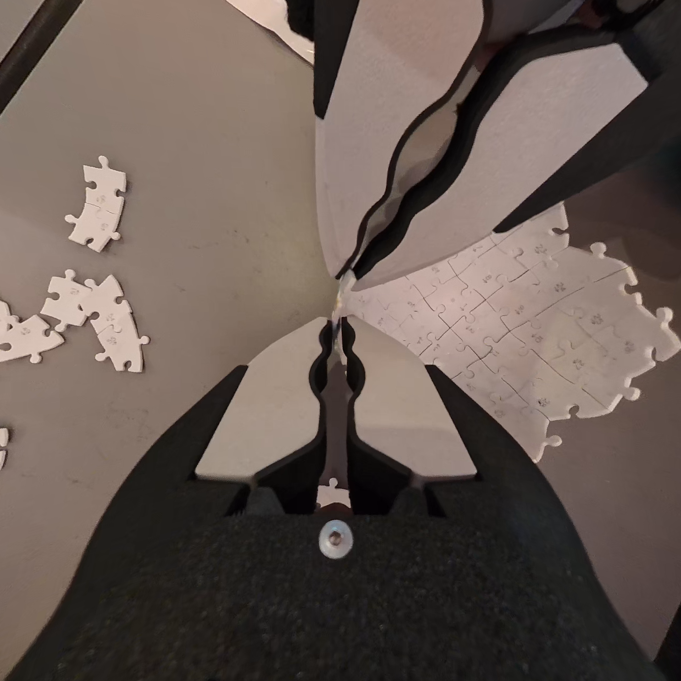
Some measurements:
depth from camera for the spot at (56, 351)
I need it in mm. Maybe 194 mm.
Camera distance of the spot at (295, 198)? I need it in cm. The depth is 20.5 cm.
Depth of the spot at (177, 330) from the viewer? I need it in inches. Maybe 7.8 in.
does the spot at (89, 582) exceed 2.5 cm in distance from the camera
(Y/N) Y
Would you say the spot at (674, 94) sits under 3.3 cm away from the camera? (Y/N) N
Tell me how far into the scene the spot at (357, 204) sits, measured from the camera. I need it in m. 0.091 m or so.
